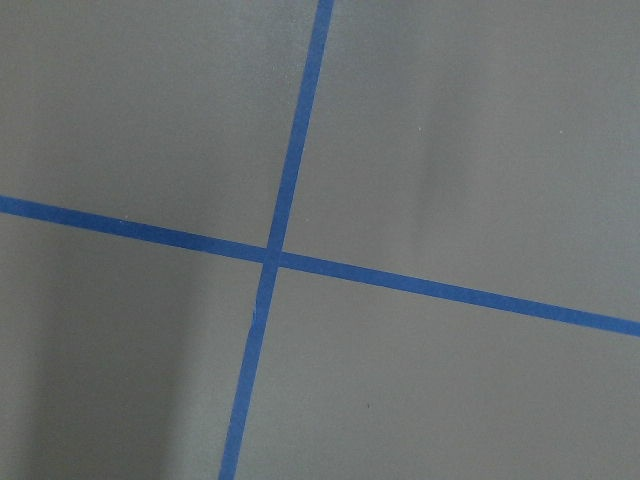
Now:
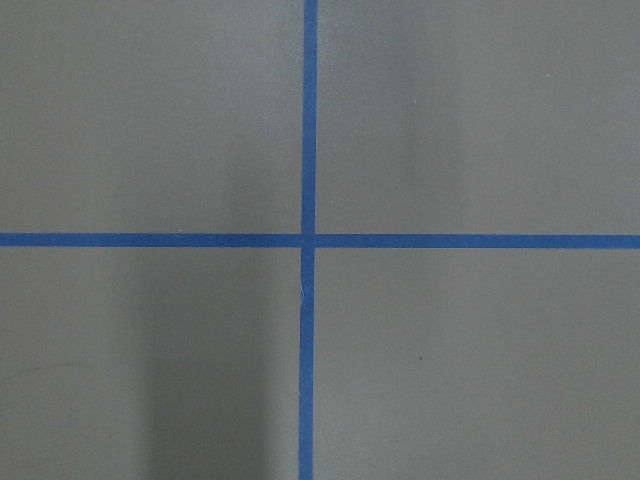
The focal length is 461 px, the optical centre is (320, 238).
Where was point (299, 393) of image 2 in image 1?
[229, 423]
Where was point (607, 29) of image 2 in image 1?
[630, 96]
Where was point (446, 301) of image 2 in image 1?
[407, 350]
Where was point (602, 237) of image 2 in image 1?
[576, 312]
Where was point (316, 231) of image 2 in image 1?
[283, 249]
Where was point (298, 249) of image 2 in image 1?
[259, 264]
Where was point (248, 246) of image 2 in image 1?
[203, 250]
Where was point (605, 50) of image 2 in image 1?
[623, 118]
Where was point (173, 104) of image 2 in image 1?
[145, 67]
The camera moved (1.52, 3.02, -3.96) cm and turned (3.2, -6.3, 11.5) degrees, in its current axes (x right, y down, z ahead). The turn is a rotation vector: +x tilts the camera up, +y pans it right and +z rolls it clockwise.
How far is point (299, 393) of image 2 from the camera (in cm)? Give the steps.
Same point in image 1: (229, 423)
Lens distortion: small
With the camera's turn undone = (229, 423) rotated by (-3.2, 6.3, -11.5) degrees = (320, 461)
Shift in y = 461 - 393 = 68 px
Pixels from centre = 461 - 238 = 223 px
Depth = (focal length · move down - pixels from centre · move ahead) / shift = (461 · 3.02 - 223 · (-3.96)) / 68 = (1392.22 - (-883.08)) / 68 = 2275.3 / 68 = 33.5 cm
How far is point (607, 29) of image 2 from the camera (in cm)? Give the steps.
Same point in image 1: (630, 96)
Lens distortion: small
With the camera's turn undone = (630, 96) rotated by (-3.2, 6.3, -11.5) degrees = (667, 46)
Shift in x = 667 - 607 = 60 px
Pixels from centre = 667 - 320 = 347 px
Depth = (focal length · move right - pixels from centre · move ahead) / shift = (461 · 1.52 - 347 · (-3.96)) / 60 = (700.72 - (-1374.12)) / 60 = 2074.84 / 60 = 34.6 cm
